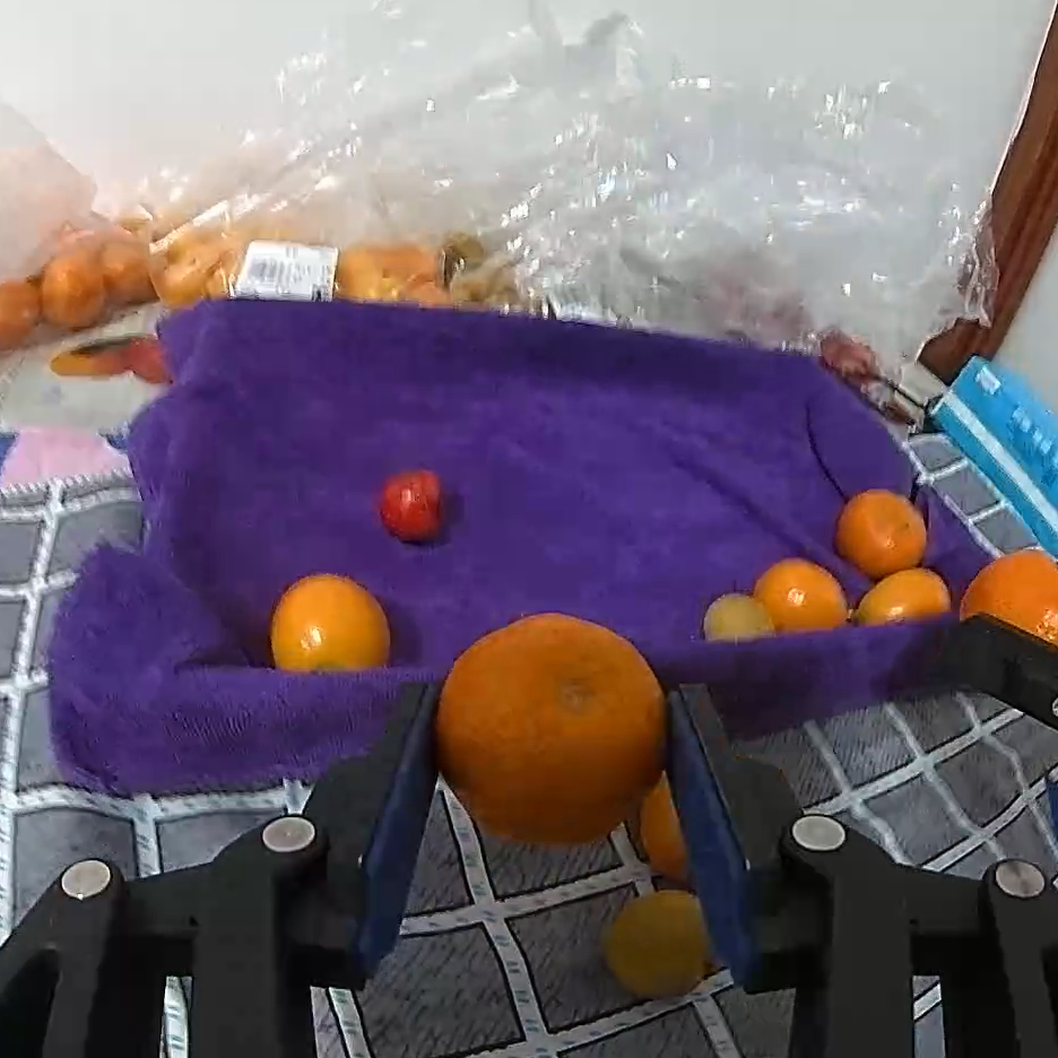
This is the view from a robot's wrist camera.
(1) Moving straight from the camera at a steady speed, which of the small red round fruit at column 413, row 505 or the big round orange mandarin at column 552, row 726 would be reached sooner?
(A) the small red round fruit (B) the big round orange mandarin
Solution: (B)
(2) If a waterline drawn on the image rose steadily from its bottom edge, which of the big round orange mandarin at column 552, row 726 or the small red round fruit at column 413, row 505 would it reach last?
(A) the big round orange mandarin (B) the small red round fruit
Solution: (B)
